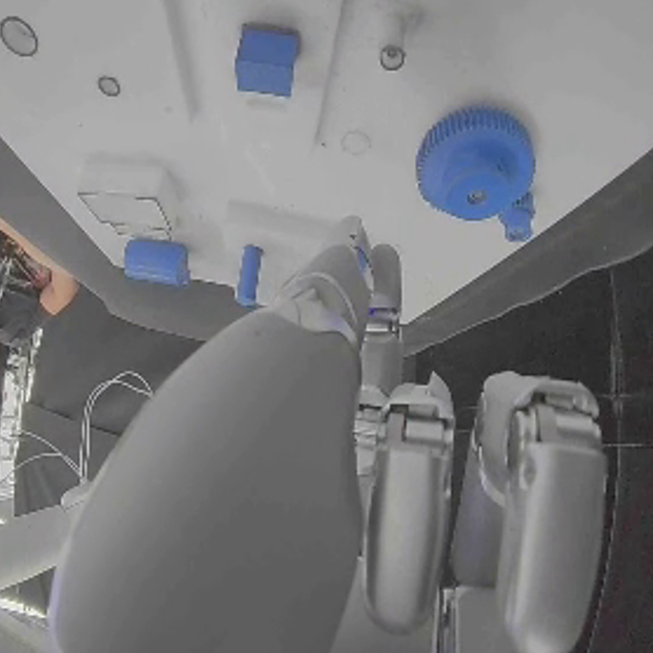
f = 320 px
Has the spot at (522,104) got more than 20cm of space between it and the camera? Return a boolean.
false
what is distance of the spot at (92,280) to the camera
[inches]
About 17.6in.
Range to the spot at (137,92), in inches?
Its depth is about 4.9in.
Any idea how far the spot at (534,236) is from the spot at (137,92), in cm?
The distance is about 25.2cm.
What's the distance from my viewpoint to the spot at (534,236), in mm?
Its depth is about 201mm.
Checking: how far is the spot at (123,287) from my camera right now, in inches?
About 18.2in.
